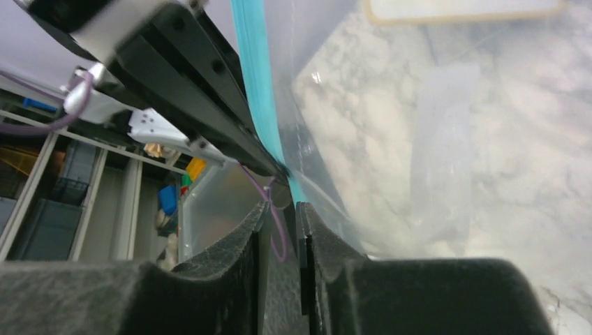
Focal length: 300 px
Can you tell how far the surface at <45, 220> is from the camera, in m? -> ~1.777 metres
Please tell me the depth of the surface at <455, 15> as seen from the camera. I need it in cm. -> ~31.9 centimetres
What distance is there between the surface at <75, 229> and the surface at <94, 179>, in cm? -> ~42.9 centimetres
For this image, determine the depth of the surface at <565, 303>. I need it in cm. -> ~26.6 centimetres
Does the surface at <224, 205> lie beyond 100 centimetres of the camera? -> no
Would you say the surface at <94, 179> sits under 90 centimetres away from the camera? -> no
